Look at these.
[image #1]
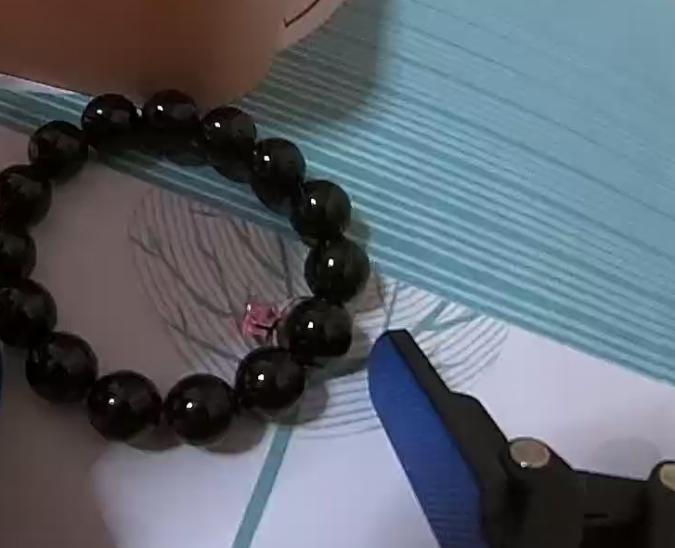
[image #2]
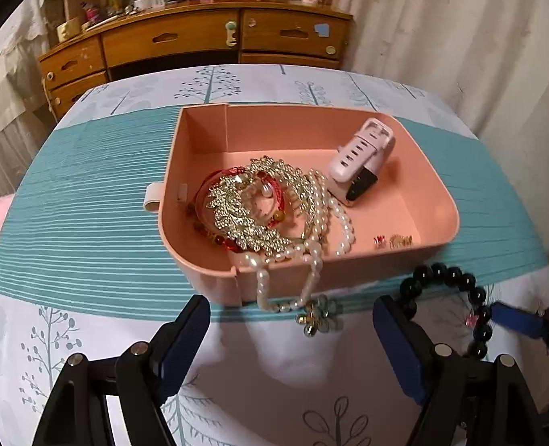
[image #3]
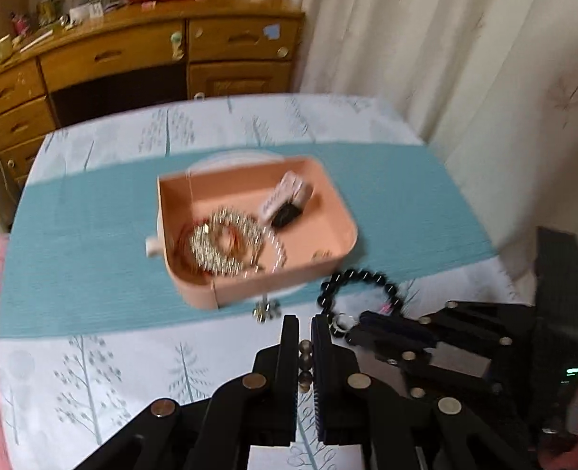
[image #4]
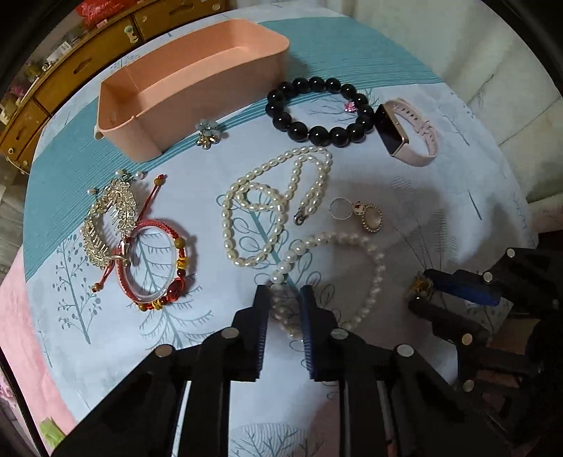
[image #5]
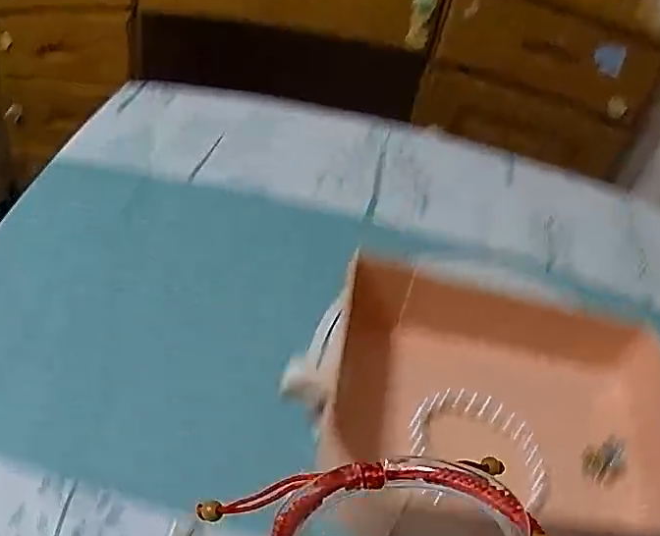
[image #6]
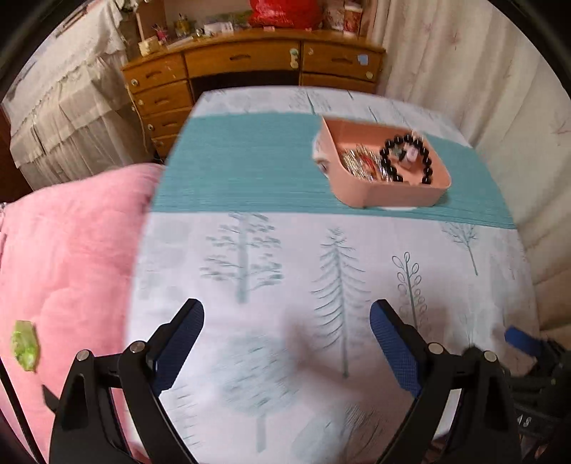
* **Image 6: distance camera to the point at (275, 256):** 22.9 centimeters
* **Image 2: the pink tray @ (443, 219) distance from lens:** 13.8 centimeters
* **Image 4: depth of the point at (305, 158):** 14.5 centimeters
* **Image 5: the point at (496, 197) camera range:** 44.9 centimeters
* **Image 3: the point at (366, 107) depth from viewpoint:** 49.4 centimeters
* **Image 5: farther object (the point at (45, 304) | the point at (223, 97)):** the point at (223, 97)
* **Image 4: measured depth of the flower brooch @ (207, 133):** 14.1 centimeters
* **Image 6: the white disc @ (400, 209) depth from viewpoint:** 25.9 centimeters
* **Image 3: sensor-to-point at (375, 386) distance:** 7.3 centimeters
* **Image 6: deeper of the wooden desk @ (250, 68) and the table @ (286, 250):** the wooden desk
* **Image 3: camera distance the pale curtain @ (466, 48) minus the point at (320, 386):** 25.3 centimeters
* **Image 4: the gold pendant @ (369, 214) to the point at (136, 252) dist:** 16.6 centimeters
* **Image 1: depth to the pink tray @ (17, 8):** 11.3 centimeters
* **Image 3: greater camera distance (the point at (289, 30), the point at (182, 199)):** the point at (289, 30)
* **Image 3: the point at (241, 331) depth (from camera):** 24.6 centimeters
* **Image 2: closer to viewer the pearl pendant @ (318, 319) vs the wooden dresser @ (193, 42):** the pearl pendant
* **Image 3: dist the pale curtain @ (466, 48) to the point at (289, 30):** 57.5 centimeters
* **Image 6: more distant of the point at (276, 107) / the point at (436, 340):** the point at (276, 107)
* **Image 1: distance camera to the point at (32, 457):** 10.3 centimeters
